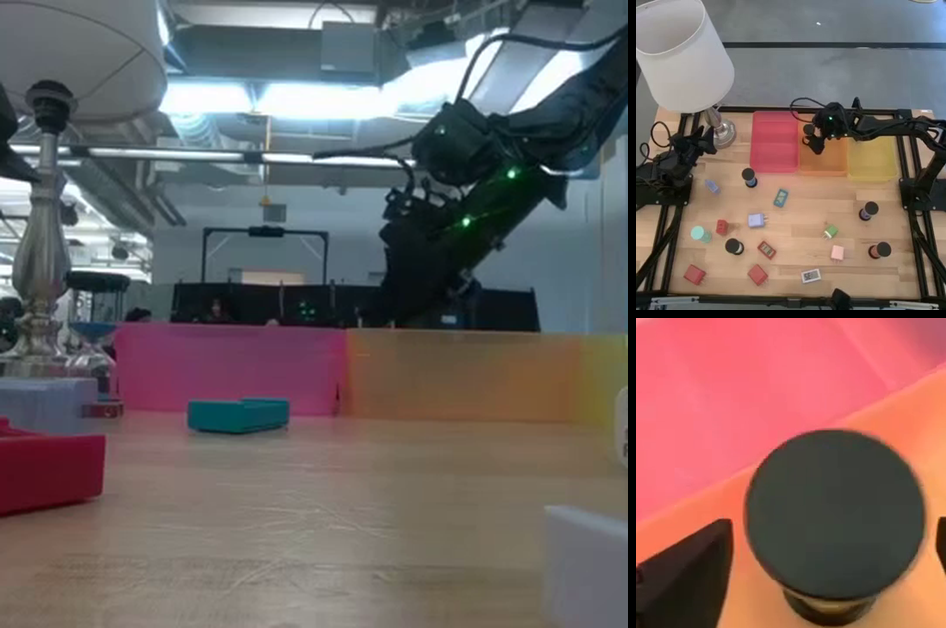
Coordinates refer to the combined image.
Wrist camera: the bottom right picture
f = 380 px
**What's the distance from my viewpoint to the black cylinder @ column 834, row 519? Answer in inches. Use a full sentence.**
From the viewpoint of this photo, the black cylinder @ column 834, row 519 is 3.7 in away.

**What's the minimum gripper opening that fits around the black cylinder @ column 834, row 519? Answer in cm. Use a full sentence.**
Width-wise, the black cylinder @ column 834, row 519 comes in at 4.5 cm.

